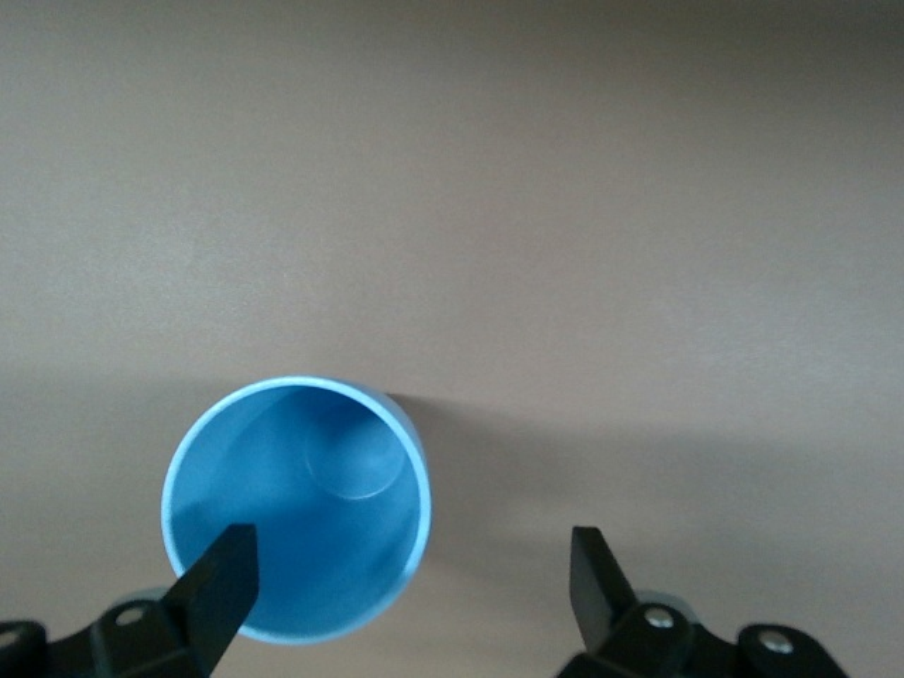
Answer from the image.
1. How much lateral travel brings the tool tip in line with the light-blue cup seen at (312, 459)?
2.2 inches to the left
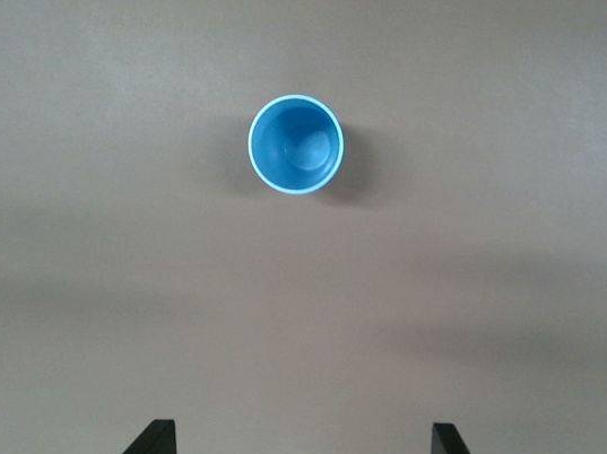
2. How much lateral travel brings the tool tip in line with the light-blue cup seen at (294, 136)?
1.2 inches to the left
